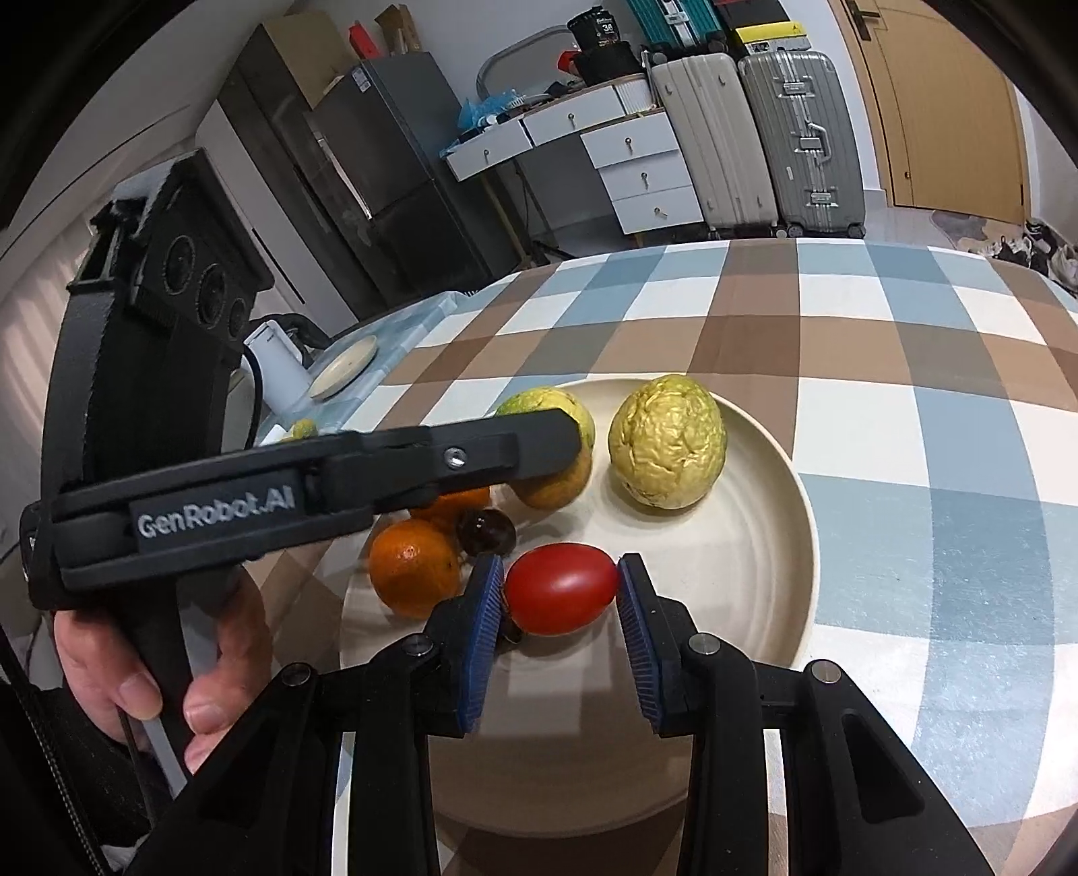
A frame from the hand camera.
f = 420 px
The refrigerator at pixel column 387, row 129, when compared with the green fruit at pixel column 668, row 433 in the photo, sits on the left.
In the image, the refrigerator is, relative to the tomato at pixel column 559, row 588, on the left.
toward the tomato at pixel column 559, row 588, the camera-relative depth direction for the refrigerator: closer
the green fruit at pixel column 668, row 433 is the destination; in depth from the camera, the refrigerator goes closer
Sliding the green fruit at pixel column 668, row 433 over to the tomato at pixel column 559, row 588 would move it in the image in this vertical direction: down.
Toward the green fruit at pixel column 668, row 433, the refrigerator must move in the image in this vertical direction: down.
